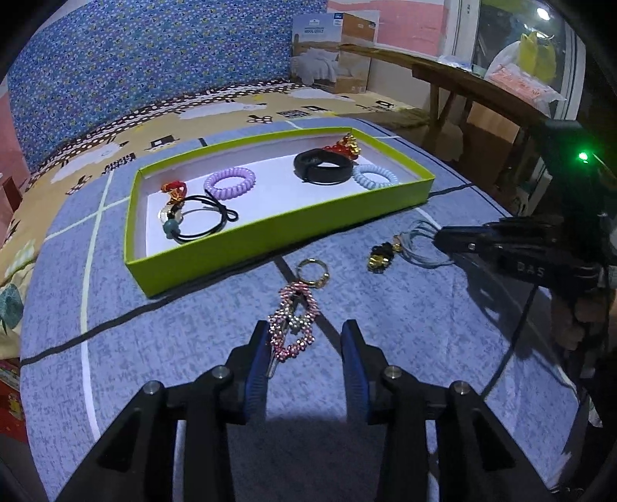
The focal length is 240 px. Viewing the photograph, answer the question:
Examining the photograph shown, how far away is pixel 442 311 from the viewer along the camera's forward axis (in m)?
0.143

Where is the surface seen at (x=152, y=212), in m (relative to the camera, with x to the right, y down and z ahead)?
(-0.149, -0.052, 0.192)

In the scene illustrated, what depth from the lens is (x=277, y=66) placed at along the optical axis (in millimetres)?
1085

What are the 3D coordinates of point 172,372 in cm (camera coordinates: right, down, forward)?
(-7.3, 5.8, 10.5)

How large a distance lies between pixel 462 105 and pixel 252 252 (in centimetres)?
134.7

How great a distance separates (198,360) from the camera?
11.2 centimetres

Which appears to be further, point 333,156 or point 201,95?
point 201,95

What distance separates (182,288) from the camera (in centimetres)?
14.1

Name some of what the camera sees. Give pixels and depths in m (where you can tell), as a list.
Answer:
- pink beaded keychain [293, 322]: 0.129 m
- grey cord bracelet [418, 247]
- green tray [269, 228]: 0.147 m
- cardboard box [332, 54]
- black cord bracelet [193, 223]
- purple coil tie [230, 180]

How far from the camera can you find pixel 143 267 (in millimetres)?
116

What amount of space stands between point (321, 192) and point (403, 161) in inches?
4.41

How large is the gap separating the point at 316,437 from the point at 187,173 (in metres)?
0.263

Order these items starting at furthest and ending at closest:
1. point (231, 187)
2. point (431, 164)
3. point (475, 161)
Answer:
point (475, 161) → point (431, 164) → point (231, 187)

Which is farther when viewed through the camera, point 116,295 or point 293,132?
point 293,132

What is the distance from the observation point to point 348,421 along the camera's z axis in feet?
0.318

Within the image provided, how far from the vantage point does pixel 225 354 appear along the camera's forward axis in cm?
11.7

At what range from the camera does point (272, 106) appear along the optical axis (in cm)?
74.2

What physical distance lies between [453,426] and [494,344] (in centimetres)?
11.6
